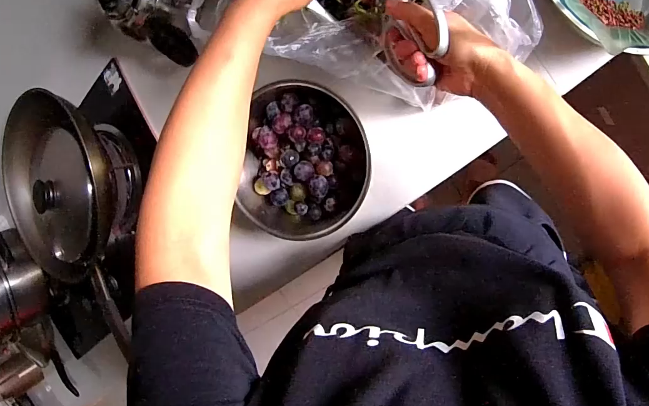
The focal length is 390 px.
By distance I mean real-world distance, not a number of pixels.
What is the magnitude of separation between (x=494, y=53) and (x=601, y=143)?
113mm

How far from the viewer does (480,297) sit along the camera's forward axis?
26.2 centimetres

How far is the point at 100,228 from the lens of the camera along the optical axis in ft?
1.635

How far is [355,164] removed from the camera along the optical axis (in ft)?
1.525

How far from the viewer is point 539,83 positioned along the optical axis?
0.851 ft

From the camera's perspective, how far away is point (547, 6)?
1.269 feet

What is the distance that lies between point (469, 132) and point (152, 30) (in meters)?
0.459

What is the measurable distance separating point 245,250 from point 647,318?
47.6cm

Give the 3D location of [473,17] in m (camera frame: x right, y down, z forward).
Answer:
(0.140, -0.178, 0.318)

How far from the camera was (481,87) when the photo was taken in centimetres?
29.1

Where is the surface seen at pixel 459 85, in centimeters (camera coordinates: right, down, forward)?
(11.4, -10.0, 30.6)

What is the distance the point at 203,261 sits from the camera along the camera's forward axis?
0.245m

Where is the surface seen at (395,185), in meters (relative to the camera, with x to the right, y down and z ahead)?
(0.092, -0.023, 0.495)

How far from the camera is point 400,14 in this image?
30.9cm

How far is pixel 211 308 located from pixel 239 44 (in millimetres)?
186

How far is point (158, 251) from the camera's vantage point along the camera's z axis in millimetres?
232
